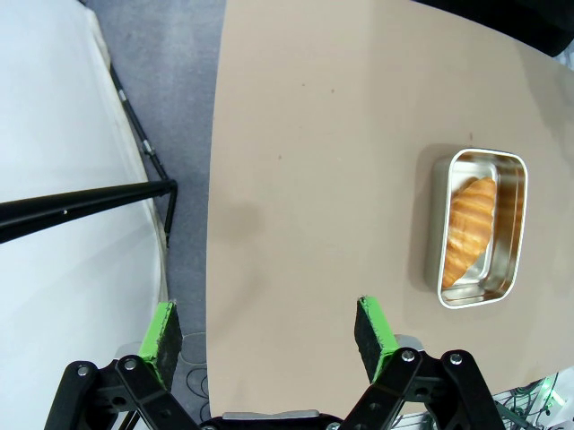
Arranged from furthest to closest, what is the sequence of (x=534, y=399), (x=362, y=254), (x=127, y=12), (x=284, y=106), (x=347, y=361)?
(x=127, y=12) → (x=534, y=399) → (x=347, y=361) → (x=362, y=254) → (x=284, y=106)

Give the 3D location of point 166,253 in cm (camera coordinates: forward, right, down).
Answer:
(116.7, -45.5, 12.7)

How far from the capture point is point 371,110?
35.0 cm

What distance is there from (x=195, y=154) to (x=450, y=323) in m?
1.001

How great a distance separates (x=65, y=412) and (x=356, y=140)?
353 millimetres

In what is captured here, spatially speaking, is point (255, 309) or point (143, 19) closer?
point (255, 309)

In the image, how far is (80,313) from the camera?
63.9cm

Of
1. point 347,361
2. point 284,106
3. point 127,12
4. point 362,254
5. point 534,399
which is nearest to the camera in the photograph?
point 284,106

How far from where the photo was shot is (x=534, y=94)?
1.174 feet

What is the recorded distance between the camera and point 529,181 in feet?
1.247

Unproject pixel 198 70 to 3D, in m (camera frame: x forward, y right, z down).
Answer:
(1.084, -0.325, -0.550)

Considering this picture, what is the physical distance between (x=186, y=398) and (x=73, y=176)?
105.3 centimetres

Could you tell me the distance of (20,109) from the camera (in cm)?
53.7

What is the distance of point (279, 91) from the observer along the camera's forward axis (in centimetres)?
33.9

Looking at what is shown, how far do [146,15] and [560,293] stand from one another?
152.7 cm

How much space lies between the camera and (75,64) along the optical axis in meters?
0.838

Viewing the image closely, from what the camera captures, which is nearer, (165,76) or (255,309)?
(255,309)

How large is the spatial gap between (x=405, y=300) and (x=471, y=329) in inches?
5.34

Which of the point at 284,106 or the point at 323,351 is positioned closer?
the point at 284,106

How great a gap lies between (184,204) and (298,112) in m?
0.912

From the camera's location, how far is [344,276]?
38.3cm

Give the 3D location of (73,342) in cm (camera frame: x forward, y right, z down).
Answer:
(59.0, -48.2, 27.9)

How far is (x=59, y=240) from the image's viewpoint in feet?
2.024
